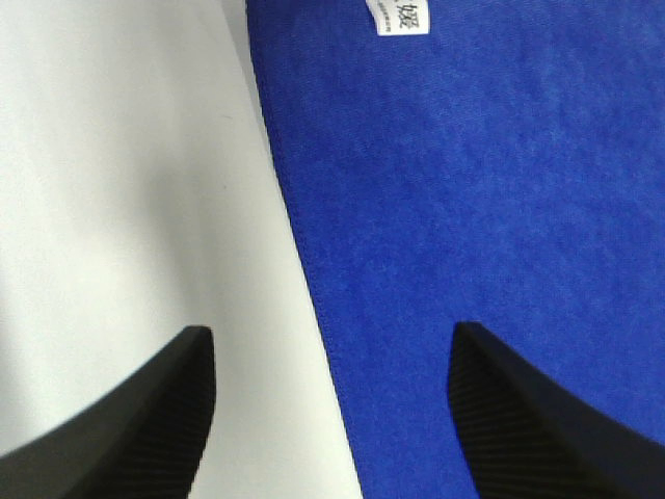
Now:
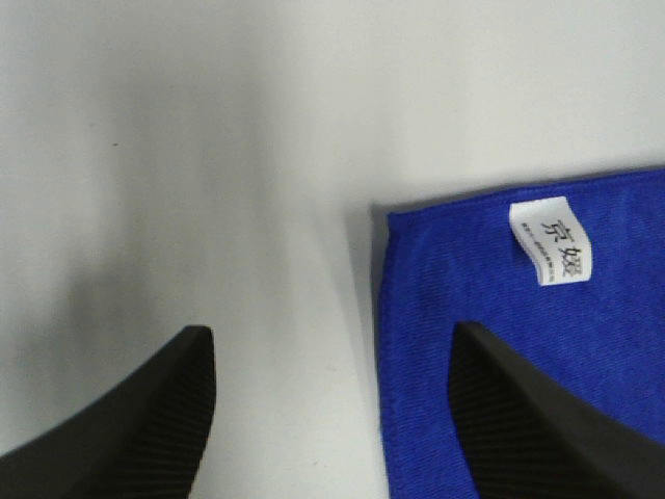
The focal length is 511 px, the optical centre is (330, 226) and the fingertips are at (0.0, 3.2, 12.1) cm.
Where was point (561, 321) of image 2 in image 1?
[420, 78]
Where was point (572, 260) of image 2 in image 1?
[408, 14]
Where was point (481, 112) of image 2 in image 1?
out of view
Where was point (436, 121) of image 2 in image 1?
out of view
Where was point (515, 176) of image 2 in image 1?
out of view
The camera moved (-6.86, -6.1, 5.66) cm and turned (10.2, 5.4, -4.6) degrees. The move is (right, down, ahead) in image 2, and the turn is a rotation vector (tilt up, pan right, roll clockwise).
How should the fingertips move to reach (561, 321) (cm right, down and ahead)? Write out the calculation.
In image 1: (420, 78)
Lens distortion: small
Corrected for the turn = (420, 78) rotated by (-10.2, -5.4, 4.6) degrees = (376, 179)
Shift in x = 376 - 561 = -185 px
Pixels from centre = 376 - 330 = 46 px
Depth = (focal length * move right - pixels from centre * move ahead) / shift = (511 * (-6.86) - 46 * 5.66) / (-185) = (-3505.46 - 260.36) / (-185) = -3765.82 / (-185) = 20.4 cm
Right of the camera: about 9.1 cm
Down from the camera: about 3.7 cm
From the fingertips = (right, down, depth) - fingertips = (9.1, 3.7, 20.4) - (0.0, 3.2, 12.1) = (9.1, 0.5, 8.3) cm
If I closed now, would that point be between the fingertips? no
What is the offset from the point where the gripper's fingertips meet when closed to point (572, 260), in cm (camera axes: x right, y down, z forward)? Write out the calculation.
In image 1: (408, 14)
Lens distortion: small
Corrected for the turn = (408, 14) rotated by (-10.2, -5.4, 4.6) degrees = (368, 120)
Shift in x = 368 - 572 = -204 px
Pixels from centre = 368 - 330 = 38 px
Depth = (focal length * move right - pixels from centre * move ahead) / shift = (511 * (-6.86) - 38 * 5.66) / (-204) = (-3505.46 - 215.08) / (-204) = -3720.54 / (-204) = 18.2 cm
Right of the camera = (x - centre x) * depth / focal length = (572 - 330) * 18.2 / 511 = 8.6 cm
Down from the camera = (y - centre y) * depth / focal length = (260 - 226) * 18.2 / 511 = 1.2 cm
From the fingertips = (right, down, depth) - fingertips = (8.6, 1.2, 18.2) - (0.0, 3.2, 12.1) = (8.6, -2.0, 6.1) cm
If I closed now, would that point be between the fingertips? no
